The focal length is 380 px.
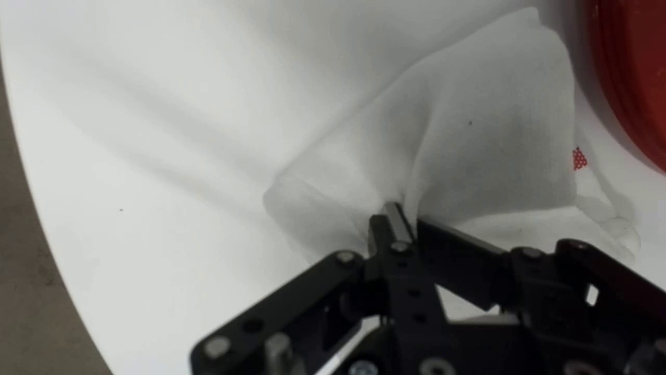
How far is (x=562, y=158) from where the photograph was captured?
16.2 centimetres

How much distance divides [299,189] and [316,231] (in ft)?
0.069

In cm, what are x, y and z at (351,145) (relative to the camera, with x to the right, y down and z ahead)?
(0.9, -1.9, 17.4)

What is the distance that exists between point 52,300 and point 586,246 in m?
1.290

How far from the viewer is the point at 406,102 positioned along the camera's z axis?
169 mm

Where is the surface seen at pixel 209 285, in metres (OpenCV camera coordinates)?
(-0.070, 0.056, 0.218)

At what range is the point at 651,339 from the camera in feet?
0.306

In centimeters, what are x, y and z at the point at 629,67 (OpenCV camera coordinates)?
(12.0, -4.9, 15.5)

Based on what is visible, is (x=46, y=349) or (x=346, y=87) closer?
(x=346, y=87)

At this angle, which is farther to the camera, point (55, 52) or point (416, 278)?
point (55, 52)

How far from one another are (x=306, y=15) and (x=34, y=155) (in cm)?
15.0

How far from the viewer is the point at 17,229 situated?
98.1 centimetres

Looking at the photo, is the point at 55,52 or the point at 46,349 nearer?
the point at 55,52

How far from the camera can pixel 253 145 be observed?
190 mm

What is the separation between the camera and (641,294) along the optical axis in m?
0.101

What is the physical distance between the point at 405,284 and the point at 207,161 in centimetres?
13.1

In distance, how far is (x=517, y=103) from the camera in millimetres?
157

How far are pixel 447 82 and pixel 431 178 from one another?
4.1 cm

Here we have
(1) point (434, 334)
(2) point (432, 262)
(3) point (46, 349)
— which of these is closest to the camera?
(1) point (434, 334)

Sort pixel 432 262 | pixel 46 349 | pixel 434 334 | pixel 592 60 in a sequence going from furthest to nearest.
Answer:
pixel 46 349 → pixel 592 60 → pixel 432 262 → pixel 434 334

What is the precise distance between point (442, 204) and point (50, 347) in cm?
134.2

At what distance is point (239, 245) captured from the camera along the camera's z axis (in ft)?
0.690

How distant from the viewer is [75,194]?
0.197 meters
